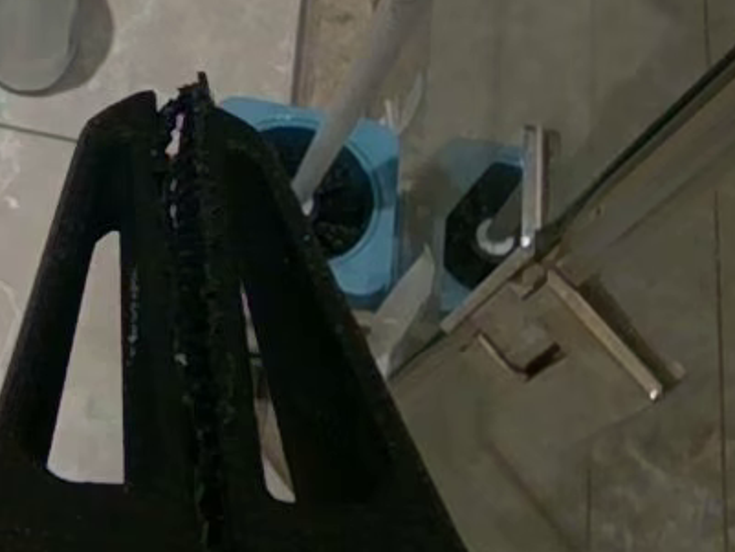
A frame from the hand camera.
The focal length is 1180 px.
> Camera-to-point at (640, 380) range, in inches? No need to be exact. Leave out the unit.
18
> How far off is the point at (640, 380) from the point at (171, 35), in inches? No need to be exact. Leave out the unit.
19
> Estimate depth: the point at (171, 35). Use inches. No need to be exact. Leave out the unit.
32
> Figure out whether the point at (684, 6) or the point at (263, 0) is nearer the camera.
point at (684, 6)
